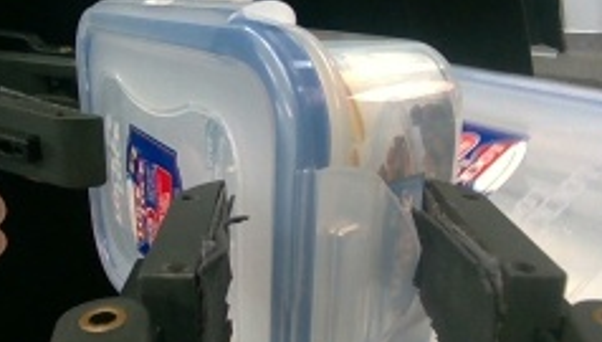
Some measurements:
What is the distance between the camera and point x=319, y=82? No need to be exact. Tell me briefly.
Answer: Roughly 90 millimeters from the viewpoint.
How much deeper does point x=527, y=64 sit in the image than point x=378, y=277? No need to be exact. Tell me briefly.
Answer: My estimate is 1230 millimeters.
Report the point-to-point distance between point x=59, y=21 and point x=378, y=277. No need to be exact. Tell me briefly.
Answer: roughly 1050 millimeters
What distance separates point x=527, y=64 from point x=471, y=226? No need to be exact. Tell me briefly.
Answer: Around 1374 millimeters, point to point.
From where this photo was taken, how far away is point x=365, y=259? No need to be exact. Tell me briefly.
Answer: The depth is 100 millimeters.
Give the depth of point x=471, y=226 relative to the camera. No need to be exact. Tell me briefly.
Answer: Close to 85 millimeters.
